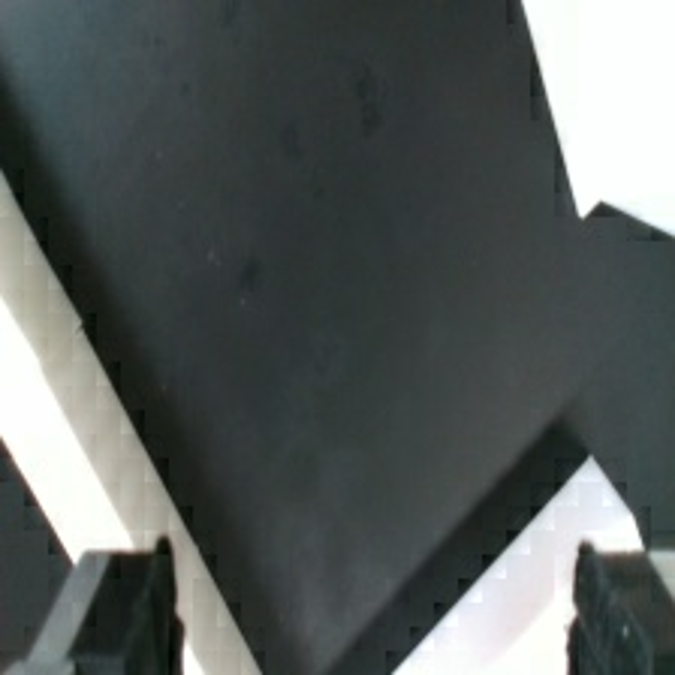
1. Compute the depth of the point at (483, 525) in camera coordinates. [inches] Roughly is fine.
approximately 8 inches
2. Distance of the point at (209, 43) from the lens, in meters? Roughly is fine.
approximately 0.18 meters
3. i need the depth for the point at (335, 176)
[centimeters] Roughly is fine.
approximately 18 centimeters
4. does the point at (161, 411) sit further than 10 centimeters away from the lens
yes
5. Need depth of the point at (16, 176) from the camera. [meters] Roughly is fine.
approximately 0.18 meters
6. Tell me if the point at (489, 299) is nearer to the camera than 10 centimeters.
no
